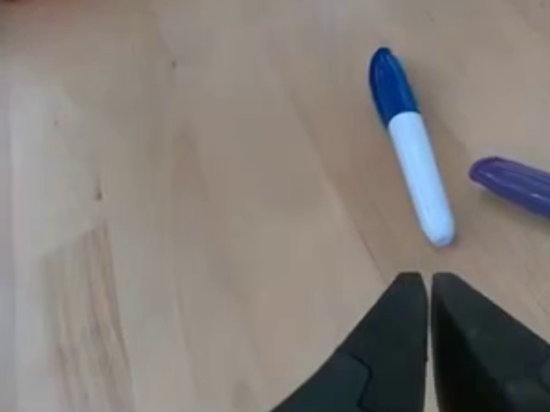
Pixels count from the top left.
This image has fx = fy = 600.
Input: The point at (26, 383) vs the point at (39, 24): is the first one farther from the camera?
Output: nope
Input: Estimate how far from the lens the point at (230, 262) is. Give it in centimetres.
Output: 22.4 cm
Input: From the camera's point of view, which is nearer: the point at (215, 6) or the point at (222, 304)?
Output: the point at (222, 304)
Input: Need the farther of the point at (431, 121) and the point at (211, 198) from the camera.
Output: the point at (211, 198)
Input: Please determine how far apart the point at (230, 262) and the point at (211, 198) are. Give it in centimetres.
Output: 3.3 cm
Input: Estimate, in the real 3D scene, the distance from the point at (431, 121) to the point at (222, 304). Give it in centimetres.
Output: 10.0 cm
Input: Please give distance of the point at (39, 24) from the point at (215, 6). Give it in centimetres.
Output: 13.7 cm
